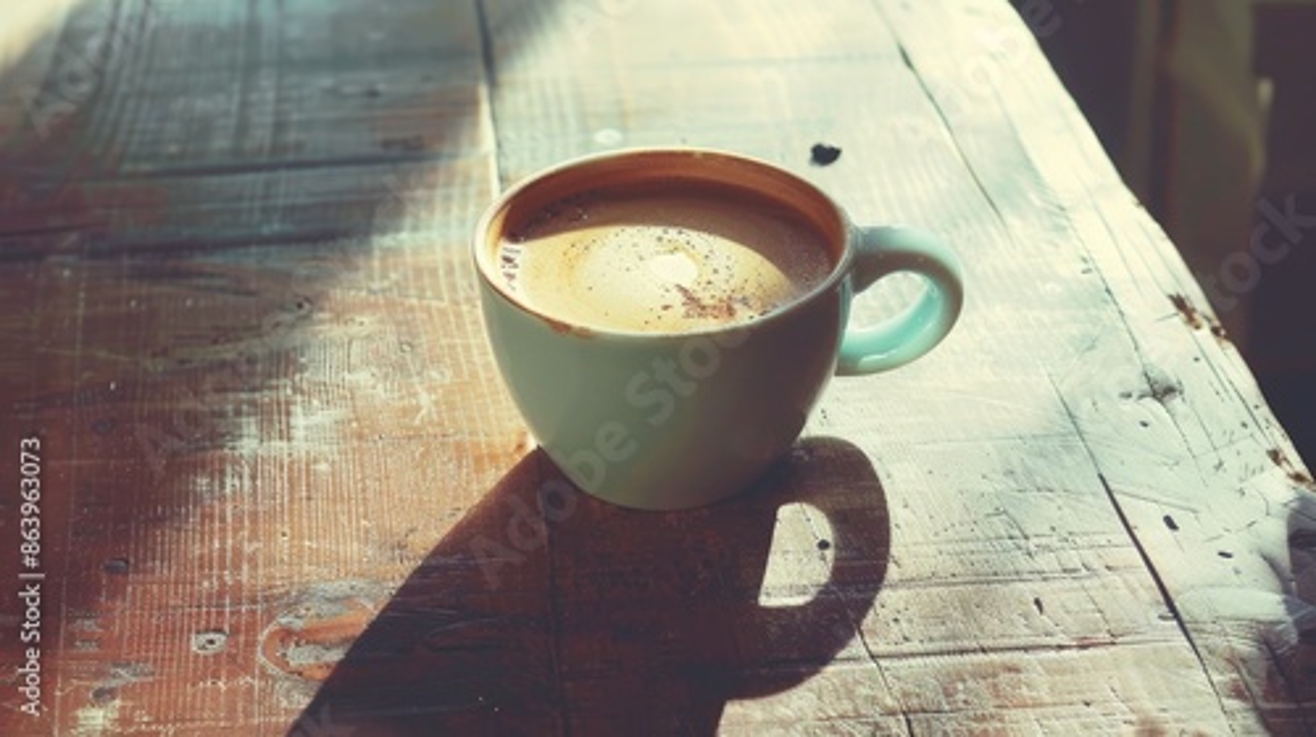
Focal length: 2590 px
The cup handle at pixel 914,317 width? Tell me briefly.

2.8 centimeters

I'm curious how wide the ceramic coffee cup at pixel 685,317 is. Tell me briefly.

It's about 8.6 centimeters across.

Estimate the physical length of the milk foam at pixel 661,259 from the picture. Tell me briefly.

around 8.2 centimeters

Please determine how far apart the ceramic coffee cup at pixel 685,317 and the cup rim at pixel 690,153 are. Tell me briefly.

That's roughly 7.1 centimeters.

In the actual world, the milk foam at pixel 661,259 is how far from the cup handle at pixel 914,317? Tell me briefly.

Around 6.9 centimeters, point to point.

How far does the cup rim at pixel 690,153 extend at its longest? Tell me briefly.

Roughly 9.4 centimeters at its longest.

